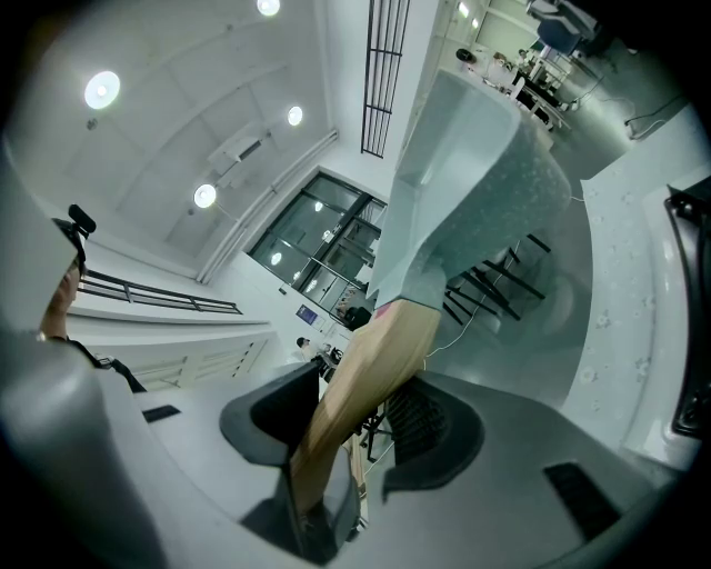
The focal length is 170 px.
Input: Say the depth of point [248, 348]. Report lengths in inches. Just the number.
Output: 145.2
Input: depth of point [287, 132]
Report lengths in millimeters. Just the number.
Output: 3888
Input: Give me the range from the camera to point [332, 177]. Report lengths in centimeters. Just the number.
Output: 509.4
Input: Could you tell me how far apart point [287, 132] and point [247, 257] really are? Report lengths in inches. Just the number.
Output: 156.5
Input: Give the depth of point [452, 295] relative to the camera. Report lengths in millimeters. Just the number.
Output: 2145
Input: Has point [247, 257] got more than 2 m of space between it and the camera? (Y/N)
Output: Y
